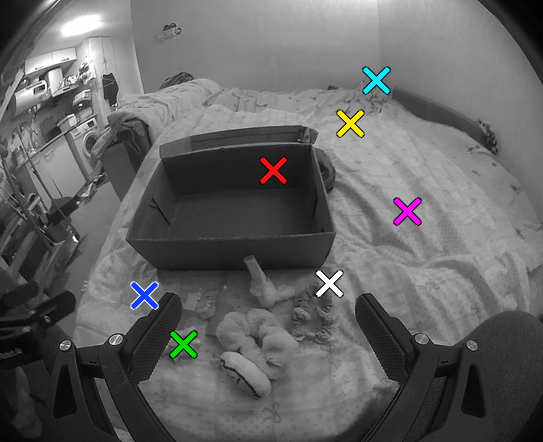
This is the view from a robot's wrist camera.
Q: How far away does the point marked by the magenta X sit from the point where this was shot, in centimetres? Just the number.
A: 34.7
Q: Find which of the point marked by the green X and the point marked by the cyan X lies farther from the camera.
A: point marked by the cyan X
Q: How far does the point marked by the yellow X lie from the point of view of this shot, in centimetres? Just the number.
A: 76.9
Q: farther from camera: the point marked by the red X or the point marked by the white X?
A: point marked by the red X
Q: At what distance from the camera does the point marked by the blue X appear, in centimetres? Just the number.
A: 27.6
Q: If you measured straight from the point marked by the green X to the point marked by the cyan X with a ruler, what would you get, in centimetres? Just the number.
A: 194.7
